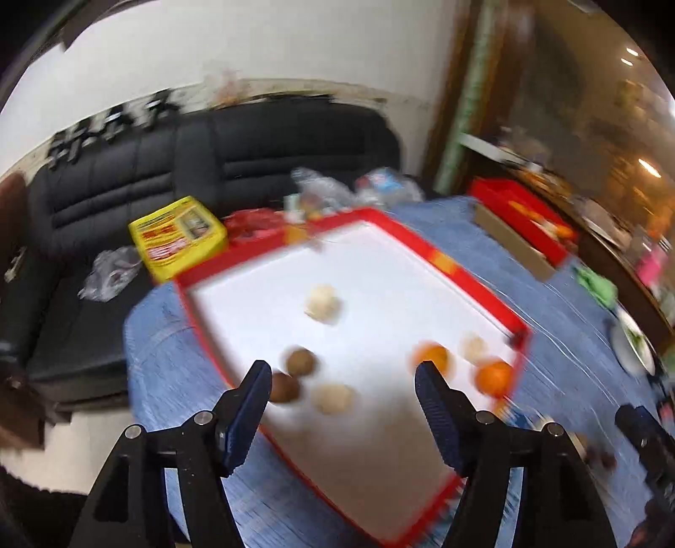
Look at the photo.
Prompt: Any idea how far the tray at pixel (438, 259) is from point (171, 248)? Reply in plain English.
Response: The Euclidean distance from the tray at pixel (438, 259) to point (171, 248) measures 64.1 cm.

Prompt: Say the depth of the tray at pixel (438, 259). Reply in plain English.
Response: The camera's distance to the tray at pixel (438, 259) comes out to 29.3 cm.

Prompt: How far back from the fruits at pixel (302, 361) is point (312, 204) along the optical axis? Reply in plain English.
Response: Along the viewing axis, point (312, 204) lies beyond the fruits at pixel (302, 361) by 65.0 cm.

Prompt: Please tell me whether point (171, 248) or point (320, 512) is farther from the camera. Reply in plain English.
Response: Out of point (171, 248) and point (320, 512), the one further from the camera is point (171, 248).

Prompt: How far does point (222, 205) lie from the point of view of this shot? Reply in plain English.
Response: Seen from the camera, point (222, 205) lies at a depth of 86.0 cm.

Prompt: Is point (533, 262) nearer to the camera than point (515, 167), or the other way round? Reply in plain English.
Response: Weighing point (515, 167) against point (533, 262) for camera distance, the nearer is point (533, 262).

Prompt: Tell me how far into the scene point (148, 201) sits, measured from the camera. Reply in plain English.
Response: Seen from the camera, point (148, 201) lies at a depth of 72.3 cm.

Prompt: Distance, point (320, 512) to point (222, 205)? Reply in plain English.
Response: Between point (320, 512) and point (222, 205), the distance is 98.3 cm.

